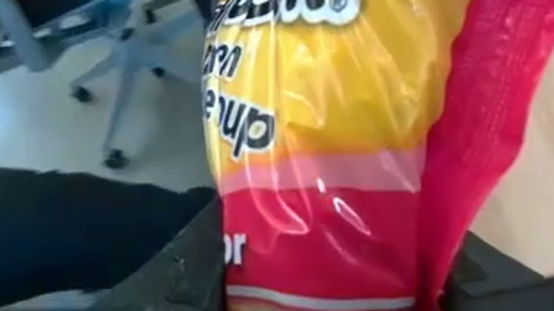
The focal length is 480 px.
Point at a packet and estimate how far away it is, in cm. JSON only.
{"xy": [383, 37], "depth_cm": 6.3}
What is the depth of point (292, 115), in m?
0.067
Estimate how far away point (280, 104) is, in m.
0.068
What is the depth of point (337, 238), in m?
0.066
